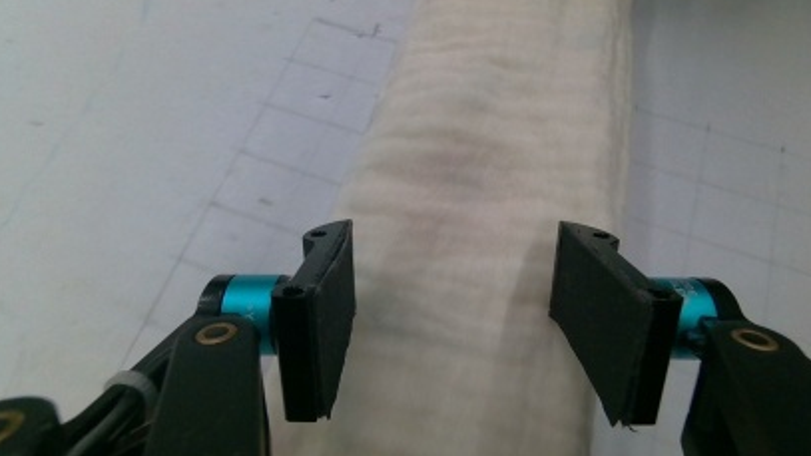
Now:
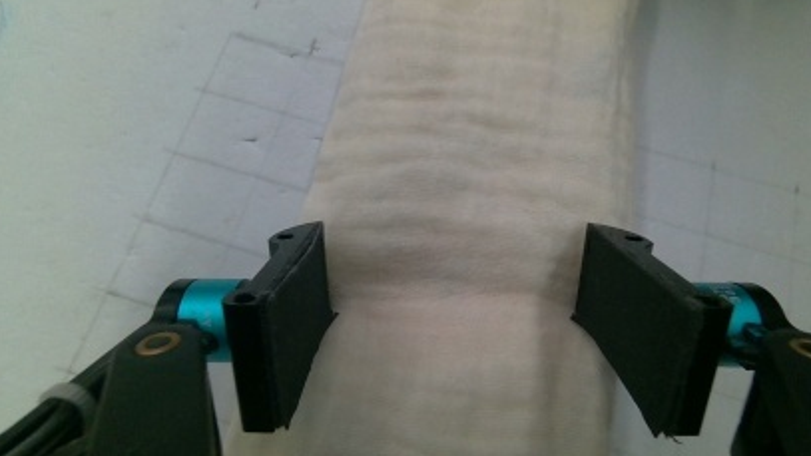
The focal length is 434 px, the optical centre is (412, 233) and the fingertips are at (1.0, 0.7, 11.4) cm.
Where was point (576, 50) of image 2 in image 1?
[579, 17]
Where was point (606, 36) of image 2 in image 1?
[603, 9]
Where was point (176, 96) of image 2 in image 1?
[268, 64]
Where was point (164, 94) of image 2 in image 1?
[259, 62]
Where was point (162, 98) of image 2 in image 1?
[257, 65]
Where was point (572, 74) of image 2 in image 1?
[576, 37]
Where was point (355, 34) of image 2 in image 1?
[408, 19]
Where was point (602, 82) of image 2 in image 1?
[600, 40]
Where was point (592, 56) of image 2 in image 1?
[592, 22]
